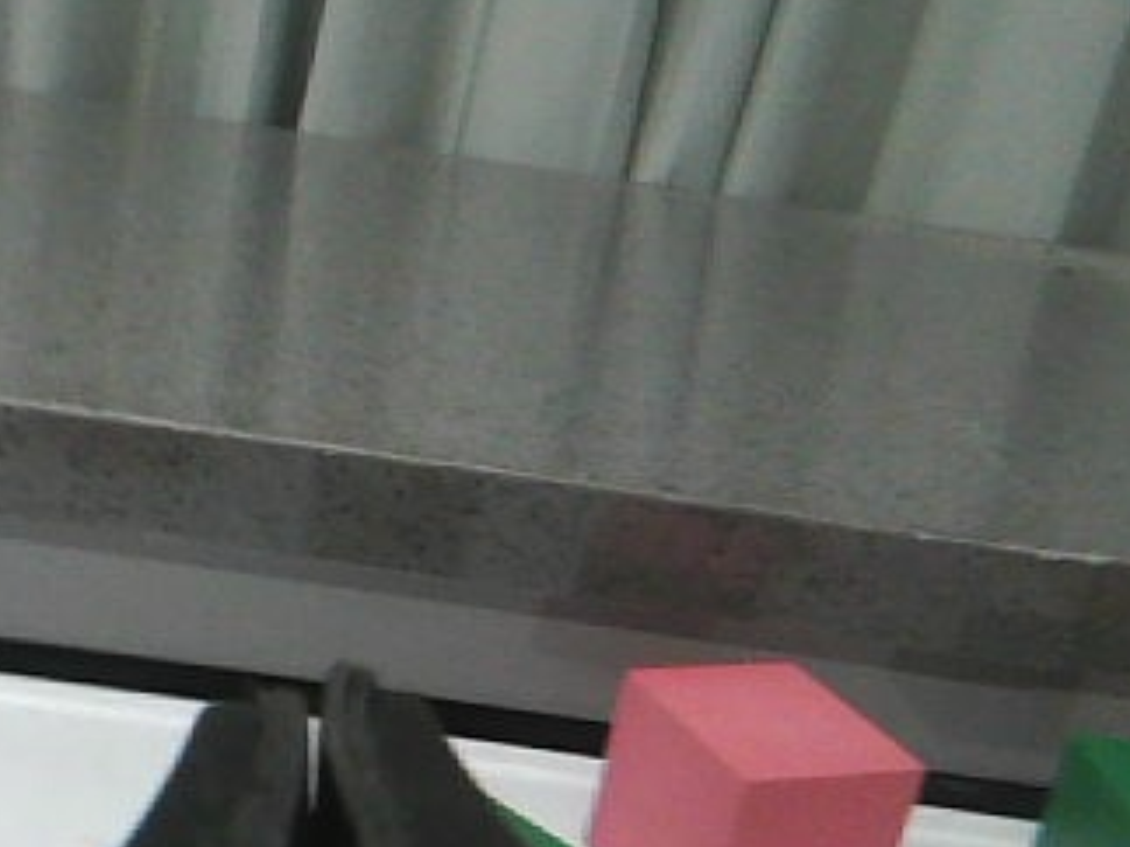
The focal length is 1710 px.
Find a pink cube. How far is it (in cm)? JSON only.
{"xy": [753, 803], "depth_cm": 45.6}
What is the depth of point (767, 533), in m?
0.545
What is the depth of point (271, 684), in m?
0.575
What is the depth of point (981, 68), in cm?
116.9
